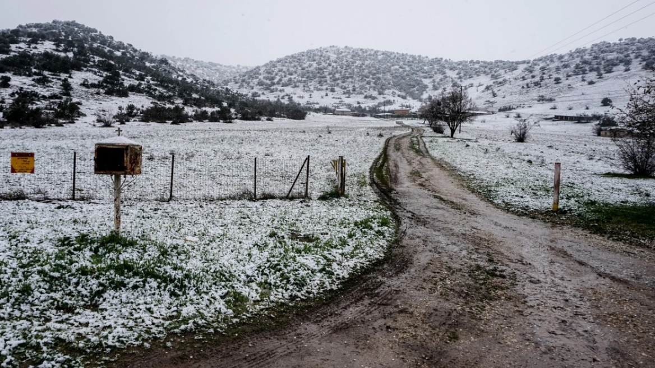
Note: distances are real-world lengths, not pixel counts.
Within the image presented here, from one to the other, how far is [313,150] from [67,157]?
17654 mm

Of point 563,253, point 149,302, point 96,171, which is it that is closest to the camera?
point 149,302

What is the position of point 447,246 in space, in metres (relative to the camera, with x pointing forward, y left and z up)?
(9.47, -3.19, -1.67)

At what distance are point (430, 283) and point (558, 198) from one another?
917 centimetres

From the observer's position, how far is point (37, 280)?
19.3 feet

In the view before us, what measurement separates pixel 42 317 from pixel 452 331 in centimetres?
599

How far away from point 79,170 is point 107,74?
57.0 m

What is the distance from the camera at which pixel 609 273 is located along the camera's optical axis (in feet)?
25.3

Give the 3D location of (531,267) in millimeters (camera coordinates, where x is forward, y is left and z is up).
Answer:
(8055, -4627, -1903)

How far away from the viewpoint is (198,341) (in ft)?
16.2

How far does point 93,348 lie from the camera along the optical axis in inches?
180

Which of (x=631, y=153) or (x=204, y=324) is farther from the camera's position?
(x=631, y=153)

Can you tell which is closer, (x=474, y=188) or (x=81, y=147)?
(x=474, y=188)

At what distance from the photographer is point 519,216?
42.3ft

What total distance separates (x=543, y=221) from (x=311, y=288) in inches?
373

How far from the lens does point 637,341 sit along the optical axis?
199 inches

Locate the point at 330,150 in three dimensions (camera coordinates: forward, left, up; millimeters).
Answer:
(31578, -225, 2969)

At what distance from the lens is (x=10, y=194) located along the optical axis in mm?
11977

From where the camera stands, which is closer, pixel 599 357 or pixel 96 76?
pixel 599 357

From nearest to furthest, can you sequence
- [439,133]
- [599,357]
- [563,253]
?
[599,357]
[563,253]
[439,133]

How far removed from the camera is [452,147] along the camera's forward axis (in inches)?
1435

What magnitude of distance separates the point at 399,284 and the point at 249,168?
49.7 ft

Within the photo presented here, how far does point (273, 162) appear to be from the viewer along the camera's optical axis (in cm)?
2338
